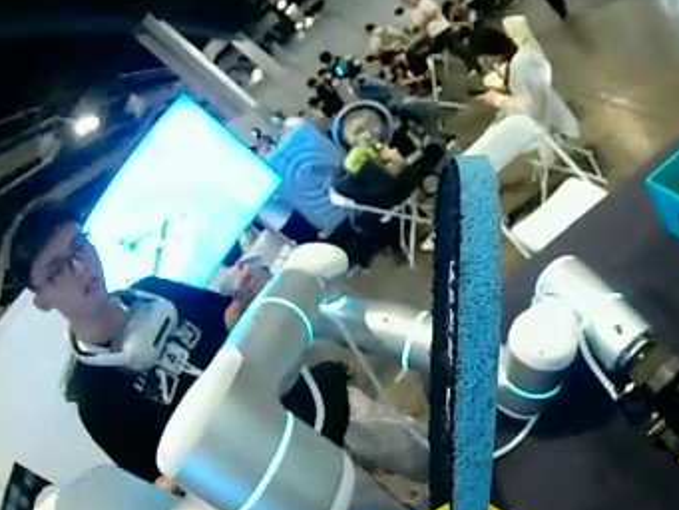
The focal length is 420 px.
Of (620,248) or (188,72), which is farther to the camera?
(188,72)

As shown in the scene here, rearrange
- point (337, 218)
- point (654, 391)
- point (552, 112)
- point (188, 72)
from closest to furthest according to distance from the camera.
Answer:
1. point (654, 391)
2. point (552, 112)
3. point (337, 218)
4. point (188, 72)

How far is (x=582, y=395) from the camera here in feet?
1.97

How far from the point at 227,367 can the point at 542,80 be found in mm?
2027

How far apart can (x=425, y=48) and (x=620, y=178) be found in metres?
3.88

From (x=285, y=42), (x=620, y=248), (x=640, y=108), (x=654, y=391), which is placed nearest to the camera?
(x=654, y=391)

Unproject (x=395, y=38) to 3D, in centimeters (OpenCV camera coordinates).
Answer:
(54.5, -312.1, 544.9)

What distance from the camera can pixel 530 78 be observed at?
1.80 m

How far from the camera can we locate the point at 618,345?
18.26 inches

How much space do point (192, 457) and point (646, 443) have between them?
609mm

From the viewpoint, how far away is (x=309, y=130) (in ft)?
10.34

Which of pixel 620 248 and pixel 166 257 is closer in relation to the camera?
pixel 620 248

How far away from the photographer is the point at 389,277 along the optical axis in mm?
3227

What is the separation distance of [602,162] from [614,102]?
0.78 m

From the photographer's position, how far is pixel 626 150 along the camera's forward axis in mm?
2085

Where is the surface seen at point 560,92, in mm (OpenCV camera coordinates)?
(1824, -1578, 3230)

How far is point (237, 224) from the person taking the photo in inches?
73.12

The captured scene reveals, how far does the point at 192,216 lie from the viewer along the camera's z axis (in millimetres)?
1768

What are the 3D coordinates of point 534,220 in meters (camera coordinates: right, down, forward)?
(0.790, -0.168, 1.604)

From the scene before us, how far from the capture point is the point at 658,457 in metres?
0.42

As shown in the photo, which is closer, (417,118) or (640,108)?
(640,108)

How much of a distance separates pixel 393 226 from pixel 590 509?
2952mm

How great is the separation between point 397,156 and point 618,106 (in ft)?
5.45
